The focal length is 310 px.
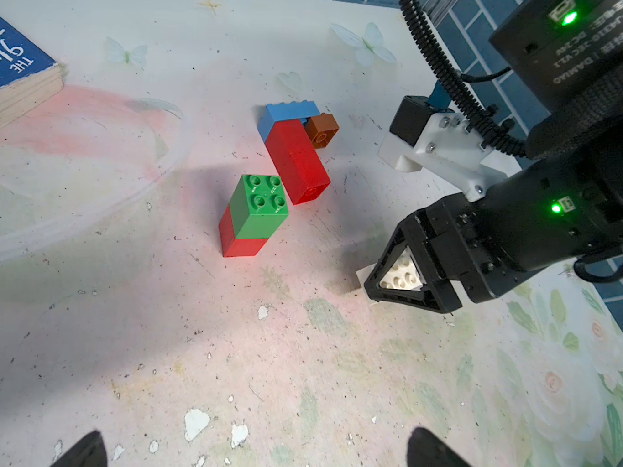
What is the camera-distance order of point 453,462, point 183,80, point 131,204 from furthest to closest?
point 183,80
point 131,204
point 453,462

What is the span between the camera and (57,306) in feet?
0.635

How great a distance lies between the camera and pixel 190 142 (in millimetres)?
302

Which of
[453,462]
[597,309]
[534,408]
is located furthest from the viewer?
[597,309]

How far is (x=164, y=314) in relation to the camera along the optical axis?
8.97 inches

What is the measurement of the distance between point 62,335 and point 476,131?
0.300 m

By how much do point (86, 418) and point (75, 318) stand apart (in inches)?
2.60

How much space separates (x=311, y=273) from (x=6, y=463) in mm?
263

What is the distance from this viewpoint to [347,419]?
0.884 ft

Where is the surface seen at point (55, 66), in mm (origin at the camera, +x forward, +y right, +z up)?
(240, -219, 135)

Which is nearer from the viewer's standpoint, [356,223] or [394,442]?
[394,442]

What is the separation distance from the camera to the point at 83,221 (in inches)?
8.83

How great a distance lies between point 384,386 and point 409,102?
0.231 meters

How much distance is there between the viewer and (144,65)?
0.313 meters

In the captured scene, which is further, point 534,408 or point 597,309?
point 597,309

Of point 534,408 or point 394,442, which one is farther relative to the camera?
point 534,408

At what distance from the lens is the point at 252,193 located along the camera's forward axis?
0.222m

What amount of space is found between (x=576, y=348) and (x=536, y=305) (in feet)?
0.252

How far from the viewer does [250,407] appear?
0.233m

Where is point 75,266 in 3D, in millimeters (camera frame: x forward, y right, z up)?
(209, -182, -23)

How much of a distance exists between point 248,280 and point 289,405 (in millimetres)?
105

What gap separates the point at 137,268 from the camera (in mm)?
231

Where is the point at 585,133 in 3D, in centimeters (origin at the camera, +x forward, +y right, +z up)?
(15.1, 10.8, 3.7)
